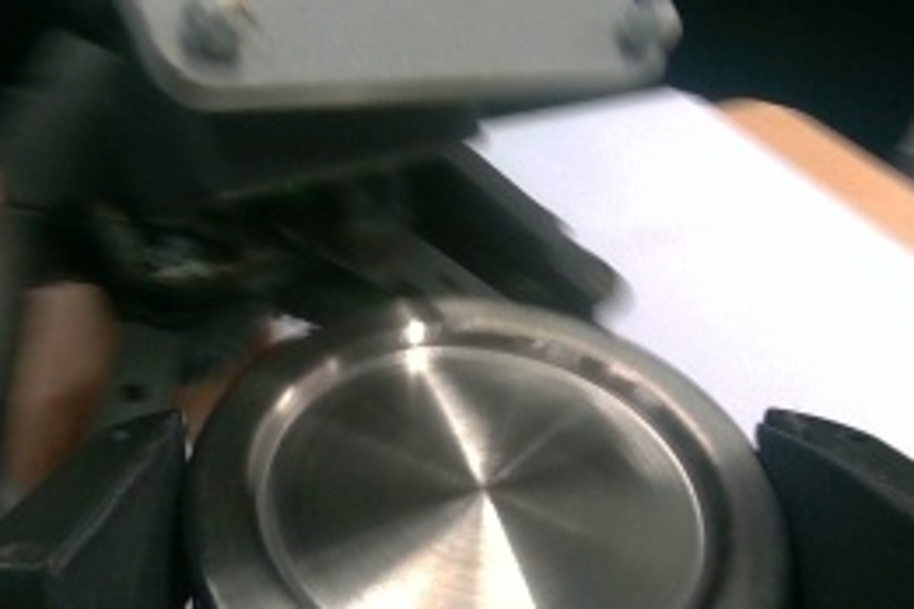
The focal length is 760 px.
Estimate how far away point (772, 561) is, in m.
0.08
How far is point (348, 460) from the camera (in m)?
0.09
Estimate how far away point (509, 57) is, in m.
0.10
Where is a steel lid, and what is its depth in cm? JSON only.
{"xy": [488, 537], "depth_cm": 8.3}
